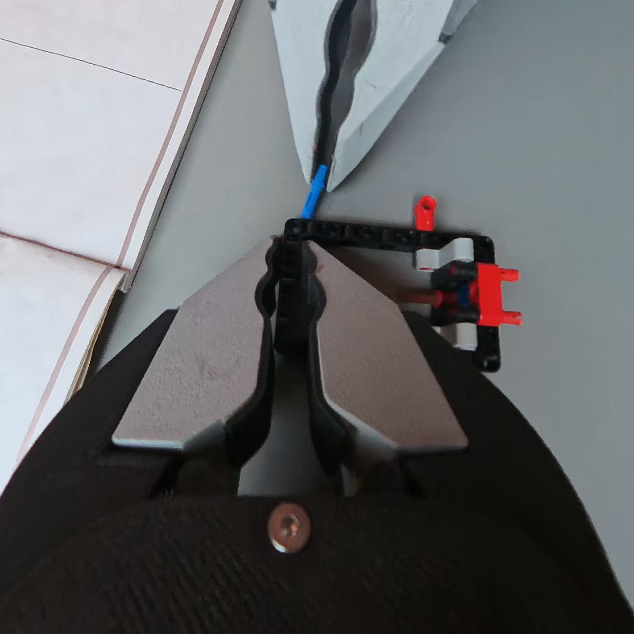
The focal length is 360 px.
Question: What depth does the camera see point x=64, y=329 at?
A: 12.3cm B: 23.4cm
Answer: A

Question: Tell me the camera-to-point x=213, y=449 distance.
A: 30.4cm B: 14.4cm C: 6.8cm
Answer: C

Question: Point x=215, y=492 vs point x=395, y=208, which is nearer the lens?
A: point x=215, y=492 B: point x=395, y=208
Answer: A

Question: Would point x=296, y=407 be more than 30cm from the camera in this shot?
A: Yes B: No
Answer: B

